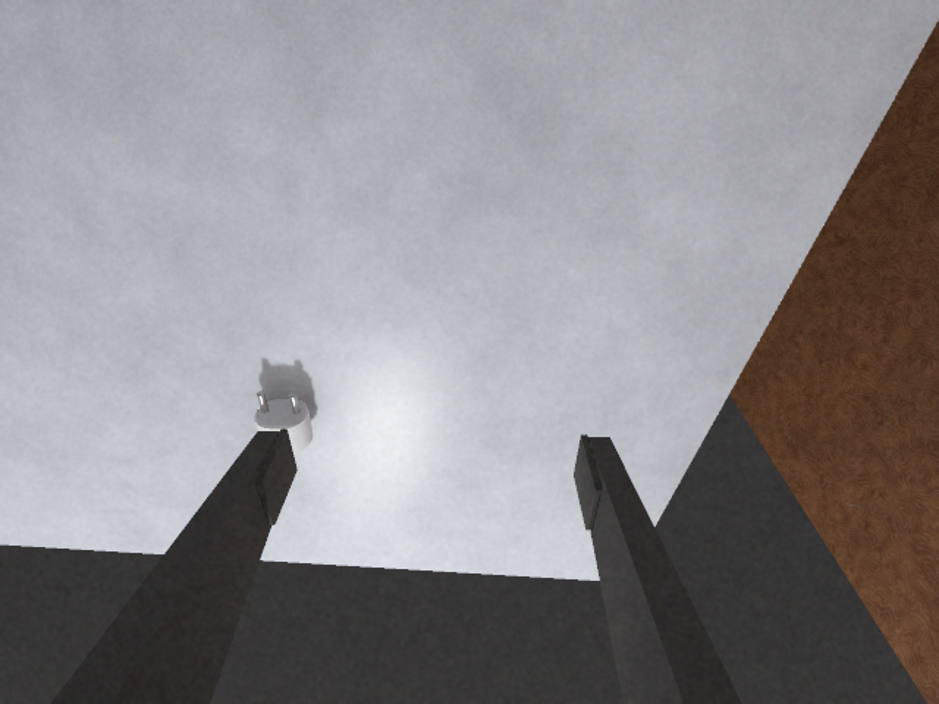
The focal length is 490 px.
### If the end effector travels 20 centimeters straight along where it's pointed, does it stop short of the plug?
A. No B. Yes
A.

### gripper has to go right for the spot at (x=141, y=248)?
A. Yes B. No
B.

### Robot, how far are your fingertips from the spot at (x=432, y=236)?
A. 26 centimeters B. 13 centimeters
B.

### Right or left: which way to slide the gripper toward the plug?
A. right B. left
B.

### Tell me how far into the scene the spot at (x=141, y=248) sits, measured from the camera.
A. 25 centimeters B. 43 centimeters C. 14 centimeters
A.

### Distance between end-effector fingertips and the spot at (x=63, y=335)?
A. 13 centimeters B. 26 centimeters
B.

